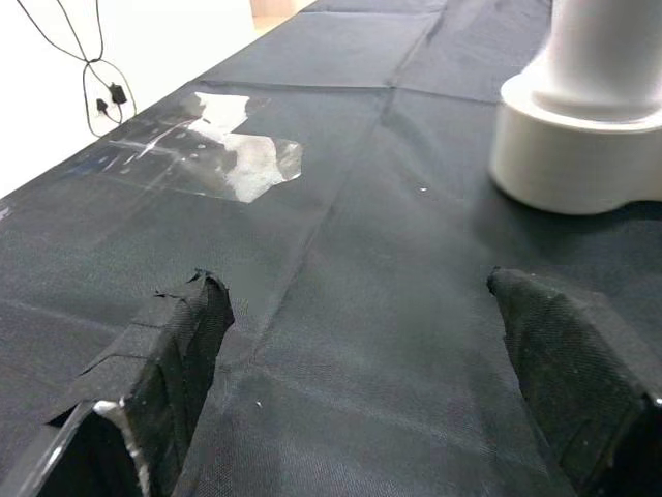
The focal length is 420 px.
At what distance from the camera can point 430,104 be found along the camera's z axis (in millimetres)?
278

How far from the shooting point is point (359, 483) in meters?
0.110

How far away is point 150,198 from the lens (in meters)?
0.217

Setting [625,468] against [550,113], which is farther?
[550,113]

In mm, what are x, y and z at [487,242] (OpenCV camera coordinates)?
(62, -3, 174)

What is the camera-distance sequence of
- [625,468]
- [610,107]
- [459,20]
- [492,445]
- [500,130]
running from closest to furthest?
1. [625,468]
2. [492,445]
3. [610,107]
4. [500,130]
5. [459,20]

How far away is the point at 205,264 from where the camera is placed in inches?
7.08

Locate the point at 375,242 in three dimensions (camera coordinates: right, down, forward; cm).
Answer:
(1.7, -0.3, 17.8)

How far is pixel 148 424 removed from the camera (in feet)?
0.215

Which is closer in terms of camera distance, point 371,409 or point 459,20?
point 371,409

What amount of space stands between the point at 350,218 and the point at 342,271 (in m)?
0.034

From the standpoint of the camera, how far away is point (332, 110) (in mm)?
279

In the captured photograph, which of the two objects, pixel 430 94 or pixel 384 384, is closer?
pixel 384 384

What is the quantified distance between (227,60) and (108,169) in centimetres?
17.3

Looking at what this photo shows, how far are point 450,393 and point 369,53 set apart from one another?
1.021ft

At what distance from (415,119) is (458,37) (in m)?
0.163

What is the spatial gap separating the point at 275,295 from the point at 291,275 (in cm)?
1.1

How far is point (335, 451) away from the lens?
0.116 metres

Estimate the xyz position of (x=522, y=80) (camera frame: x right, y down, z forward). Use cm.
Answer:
(8.0, -7.3, 18.3)

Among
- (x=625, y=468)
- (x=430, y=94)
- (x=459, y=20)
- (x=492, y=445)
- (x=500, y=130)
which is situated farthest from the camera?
(x=459, y=20)

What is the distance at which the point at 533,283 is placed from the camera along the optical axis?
0.299ft

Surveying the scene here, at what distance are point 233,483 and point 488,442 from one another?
2.67 inches

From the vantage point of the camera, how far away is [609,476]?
0.064 metres
